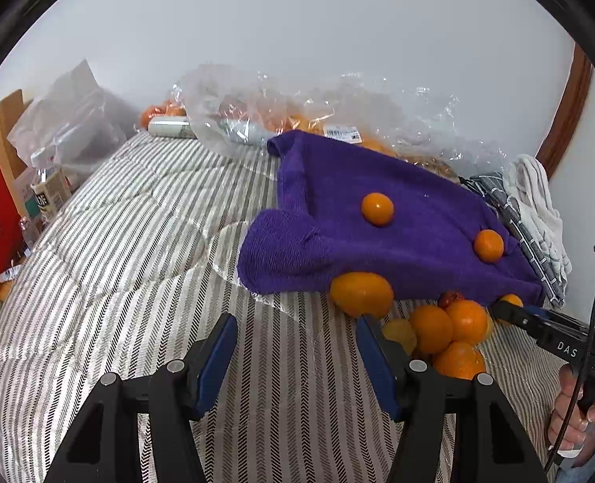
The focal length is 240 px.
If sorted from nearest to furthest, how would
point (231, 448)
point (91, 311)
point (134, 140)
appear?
point (231, 448) → point (91, 311) → point (134, 140)

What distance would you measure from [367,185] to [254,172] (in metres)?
0.136

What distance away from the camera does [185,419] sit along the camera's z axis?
0.160 feet

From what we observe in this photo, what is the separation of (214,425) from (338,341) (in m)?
0.087

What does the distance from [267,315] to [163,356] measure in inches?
2.64

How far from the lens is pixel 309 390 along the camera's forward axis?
0.370 ft

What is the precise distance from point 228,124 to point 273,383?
290 mm

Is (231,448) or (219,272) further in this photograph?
(219,272)

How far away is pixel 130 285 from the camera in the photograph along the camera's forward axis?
0.130 m

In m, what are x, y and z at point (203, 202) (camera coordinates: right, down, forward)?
(-0.084, -0.036, 0.205)

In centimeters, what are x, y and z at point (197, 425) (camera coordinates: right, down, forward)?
(-4.8, 8.8, 8.5)

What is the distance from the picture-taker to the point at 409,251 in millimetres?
213

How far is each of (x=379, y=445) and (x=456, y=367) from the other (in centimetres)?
6.5

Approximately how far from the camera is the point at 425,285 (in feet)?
0.533

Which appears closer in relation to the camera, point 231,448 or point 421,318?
point 231,448

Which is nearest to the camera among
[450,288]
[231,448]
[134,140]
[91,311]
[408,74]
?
[231,448]

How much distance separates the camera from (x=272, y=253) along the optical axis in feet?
0.451

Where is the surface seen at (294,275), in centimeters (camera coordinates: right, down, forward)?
(-0.2, 2.1, 14.7)

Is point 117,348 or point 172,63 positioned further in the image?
point 172,63

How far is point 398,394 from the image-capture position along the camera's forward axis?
60 mm

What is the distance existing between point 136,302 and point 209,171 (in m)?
0.163

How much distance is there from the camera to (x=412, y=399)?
0.057 metres

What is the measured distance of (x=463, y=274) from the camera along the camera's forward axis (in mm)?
159
